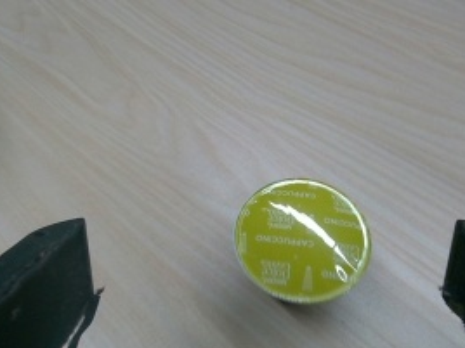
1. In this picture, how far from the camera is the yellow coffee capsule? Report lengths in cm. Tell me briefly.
Depth: 13.9 cm.
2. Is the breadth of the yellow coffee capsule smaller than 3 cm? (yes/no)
no
